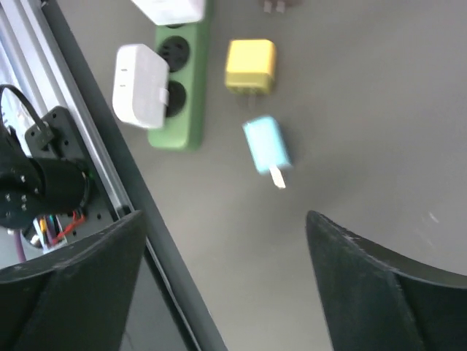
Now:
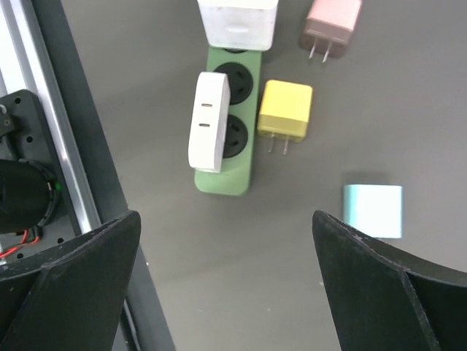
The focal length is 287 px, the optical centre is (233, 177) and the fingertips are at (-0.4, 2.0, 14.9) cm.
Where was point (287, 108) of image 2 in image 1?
[249, 63]
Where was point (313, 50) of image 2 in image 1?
[268, 5]
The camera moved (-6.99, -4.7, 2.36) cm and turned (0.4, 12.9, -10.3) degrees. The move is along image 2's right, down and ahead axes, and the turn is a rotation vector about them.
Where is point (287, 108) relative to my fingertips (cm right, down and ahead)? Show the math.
Match in image 1: (249, 63)
Lens distortion: small
Without the rotation = (249, 63) rotated by (-0.4, -12.9, 10.3) degrees = (204, 64)
Shift in x = 204 - 287 = -83 px
Pixels from centre = 204 - 233 = -29 px
Depth = (focal length × move right - pixels from centre × move ahead) / shift = (287 × (-6.99) - (-29) × 2.36) / (-83) = (-2006.13 - (-68.44)) / (-83) = -1937.69 / (-83) = 23.3 cm
Right of the camera = (x - centre x) × depth / focal length = (287 - 233) × 23.3 / 287 = 4.4 cm
Down from the camera = (y - centre y) × depth / focal length = (108 - 177) × 23.3 / 287 = -5.6 cm
Offset = (right, down, depth) - fingertips = (4.4, -5.6, 23.3) - (-0.4, 2.0, 14.9) = (4.8, -7.6, 8.4) cm
If I closed now, would that point be between the fingertips? no
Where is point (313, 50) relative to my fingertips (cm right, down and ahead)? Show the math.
Match in image 1: (268, 5)
Lens distortion: small
Without the rotation = (268, 5) rotated by (-0.4, -12.9, 10.3) degrees = (233, 13)
Shift in x = 233 - 313 = -80 px
Pixels from centre = 233 - 233 = 0 px
Depth = (focal length × move right - pixels from centre × move ahead) / shift = (287 × (-6.99) - 0 × 2.36) / (-80) = (-2006.13 - 0) / (-80) = -2006.13 / (-80) = 25.1 cm
Right of the camera = (x - centre x) × depth / focal length = (313 - 233) × 25.1 / 287 = 7.0 cm
Down from the camera = (y - centre y) × depth / focal length = (50 - 177) × 25.1 / 287 = -11.1 cm
Offset = (right, down, depth) - fingertips = (7.0, -11.1, 25.1) - (-0.4, 2.0, 14.9) = (7.4, -13.1, 10.2) cm
If I closed now, would that point be between the fingertips? no
